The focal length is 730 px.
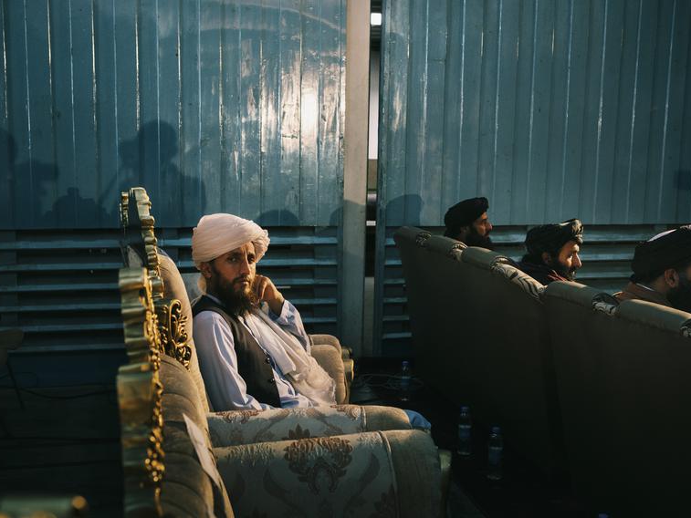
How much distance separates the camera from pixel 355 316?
5322 mm

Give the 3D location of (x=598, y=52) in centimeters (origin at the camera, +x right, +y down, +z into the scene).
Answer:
(185, -151, 541)

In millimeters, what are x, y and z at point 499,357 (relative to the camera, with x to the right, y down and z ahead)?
(723, 460, 3451)

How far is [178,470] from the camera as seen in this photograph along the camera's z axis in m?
1.25

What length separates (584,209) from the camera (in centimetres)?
554

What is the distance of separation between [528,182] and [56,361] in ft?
11.7

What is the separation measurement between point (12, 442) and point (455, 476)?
2.31 metres

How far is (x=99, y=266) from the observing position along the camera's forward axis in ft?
15.8

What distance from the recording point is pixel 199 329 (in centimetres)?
236

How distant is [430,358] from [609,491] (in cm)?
191

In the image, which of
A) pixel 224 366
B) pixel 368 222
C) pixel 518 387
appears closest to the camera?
pixel 224 366

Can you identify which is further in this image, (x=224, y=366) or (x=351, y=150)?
(x=351, y=150)

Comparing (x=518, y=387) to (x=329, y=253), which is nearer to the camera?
(x=518, y=387)

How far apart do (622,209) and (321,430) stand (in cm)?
422

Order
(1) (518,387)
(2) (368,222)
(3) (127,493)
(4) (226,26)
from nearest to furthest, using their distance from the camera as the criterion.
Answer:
(3) (127,493)
(1) (518,387)
(4) (226,26)
(2) (368,222)

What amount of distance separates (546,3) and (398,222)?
6.22 ft

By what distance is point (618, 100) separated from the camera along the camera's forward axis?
18.0 ft

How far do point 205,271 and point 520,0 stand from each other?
3.67 m

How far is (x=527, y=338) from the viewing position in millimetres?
3112

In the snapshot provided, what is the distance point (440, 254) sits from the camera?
13.0ft

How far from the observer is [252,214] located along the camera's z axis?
501 cm

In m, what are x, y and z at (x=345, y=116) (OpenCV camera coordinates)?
(0.00, -1.00, 5.09)
